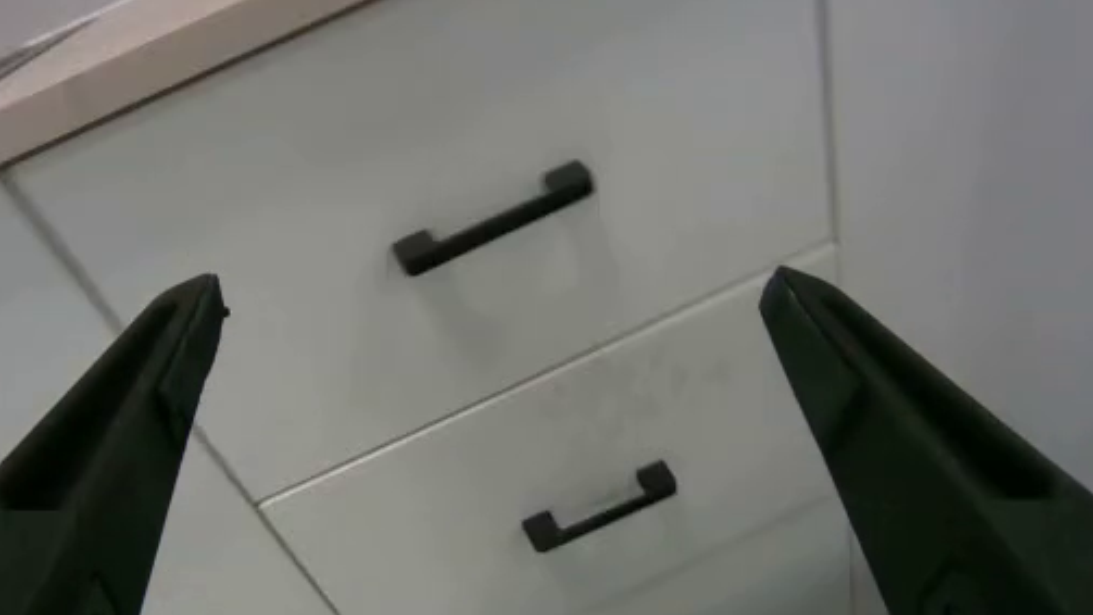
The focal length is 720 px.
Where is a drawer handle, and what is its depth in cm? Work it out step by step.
Location: (496, 224)
Endpoints: (397, 262), (589, 175)
Apparent size = √((589 - 397)² + (262 - 175)²) = 211 px
Physical size ≈ 9.3 cm
Distance from the camera = focal length · physical size / apparent size = 720 · 9.3 / 211 = 31.7 cm
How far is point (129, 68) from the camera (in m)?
0.250
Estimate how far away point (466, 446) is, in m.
0.387
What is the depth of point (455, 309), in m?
0.345
